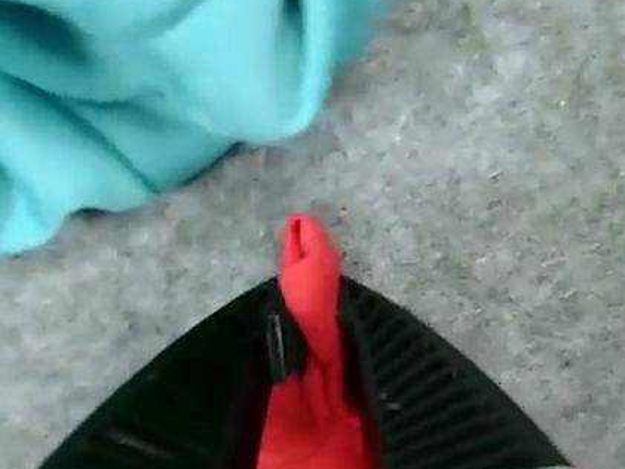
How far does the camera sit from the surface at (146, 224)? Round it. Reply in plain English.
Looking through the camera, the surface at (146, 224) is about 0.12 metres away.
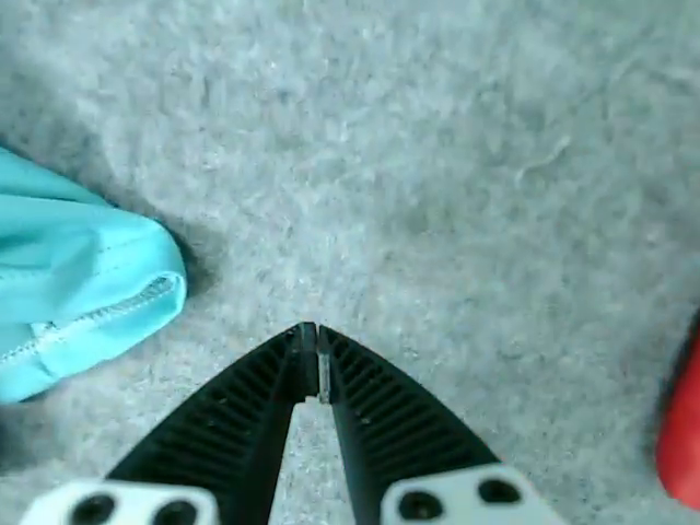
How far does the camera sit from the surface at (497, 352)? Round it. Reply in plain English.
Looking through the camera, the surface at (497, 352) is about 0.18 metres away.
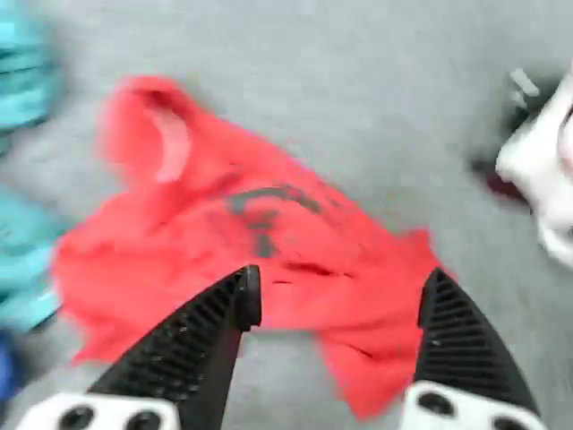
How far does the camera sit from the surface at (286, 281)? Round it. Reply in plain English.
Looking through the camera, the surface at (286, 281) is about 0.31 metres away.
